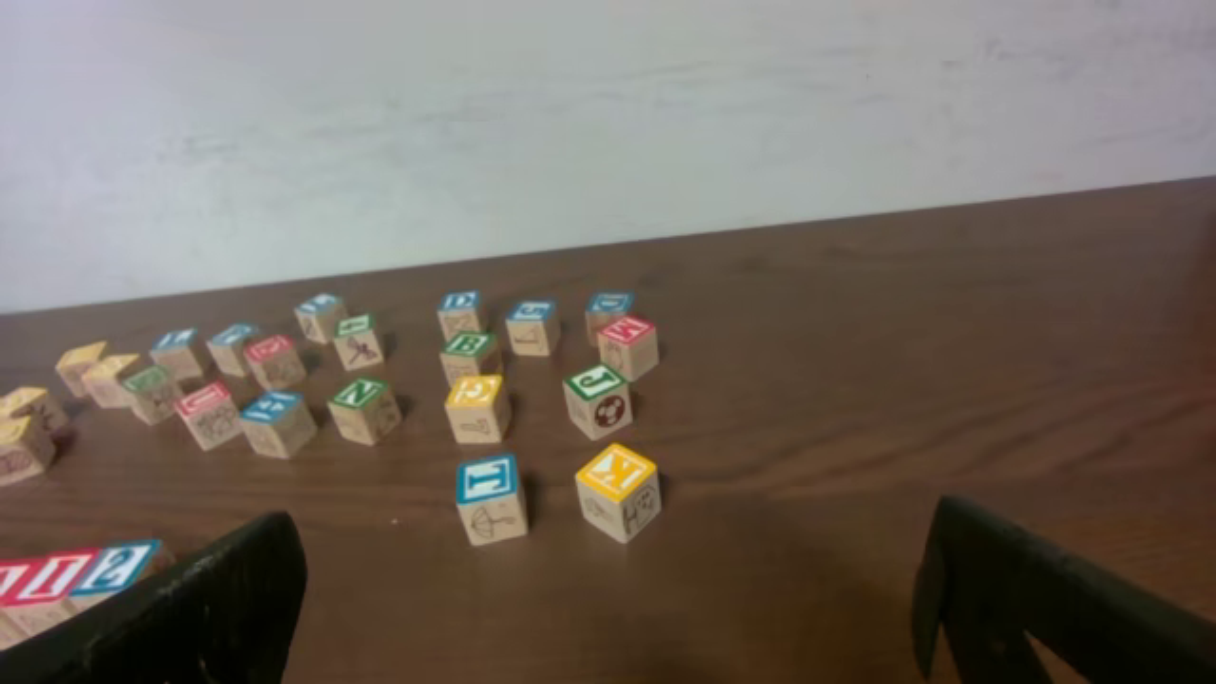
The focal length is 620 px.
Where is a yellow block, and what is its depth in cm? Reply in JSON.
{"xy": [618, 468], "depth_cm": 30.4}
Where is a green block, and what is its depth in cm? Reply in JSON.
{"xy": [597, 380], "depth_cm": 36.9}
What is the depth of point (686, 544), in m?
0.297
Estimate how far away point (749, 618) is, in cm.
26.0
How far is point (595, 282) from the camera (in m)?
0.551
